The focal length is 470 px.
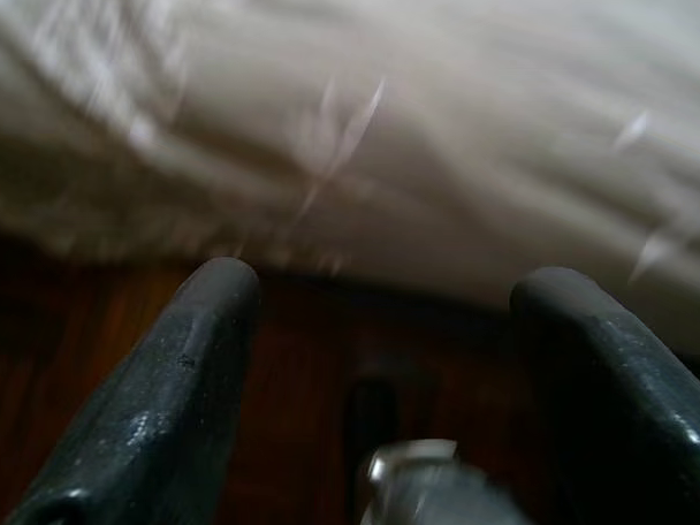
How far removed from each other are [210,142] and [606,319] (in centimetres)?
21.8

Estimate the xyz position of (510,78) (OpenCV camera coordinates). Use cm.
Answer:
(8.2, -9.4, 23.5)

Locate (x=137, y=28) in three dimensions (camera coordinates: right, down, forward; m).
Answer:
(-0.109, -0.120, 0.236)

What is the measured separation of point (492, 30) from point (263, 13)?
119 millimetres

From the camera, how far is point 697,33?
24.0cm

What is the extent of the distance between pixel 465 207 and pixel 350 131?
7.2 cm

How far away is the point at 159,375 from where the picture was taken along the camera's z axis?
0.198ft

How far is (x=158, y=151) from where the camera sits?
24.7cm

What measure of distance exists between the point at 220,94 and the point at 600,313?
216 mm

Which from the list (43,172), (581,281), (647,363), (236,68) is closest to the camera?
(647,363)

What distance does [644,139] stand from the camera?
233 millimetres

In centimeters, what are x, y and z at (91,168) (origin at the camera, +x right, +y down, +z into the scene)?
(-14.4, -5.2, 25.8)

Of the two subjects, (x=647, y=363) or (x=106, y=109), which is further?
(x=106, y=109)

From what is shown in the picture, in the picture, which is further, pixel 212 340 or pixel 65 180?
pixel 65 180

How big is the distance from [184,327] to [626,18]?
27.9cm

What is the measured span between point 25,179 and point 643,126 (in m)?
0.348

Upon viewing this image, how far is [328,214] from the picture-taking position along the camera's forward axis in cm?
25.8

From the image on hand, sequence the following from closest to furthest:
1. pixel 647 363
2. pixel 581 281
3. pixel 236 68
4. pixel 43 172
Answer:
pixel 647 363, pixel 581 281, pixel 236 68, pixel 43 172

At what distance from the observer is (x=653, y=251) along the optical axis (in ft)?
0.797

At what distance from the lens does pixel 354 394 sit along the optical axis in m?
0.663

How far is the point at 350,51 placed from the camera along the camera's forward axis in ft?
0.772

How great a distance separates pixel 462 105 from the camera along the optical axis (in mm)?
233

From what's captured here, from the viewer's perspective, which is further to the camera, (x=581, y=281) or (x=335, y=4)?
(x=335, y=4)
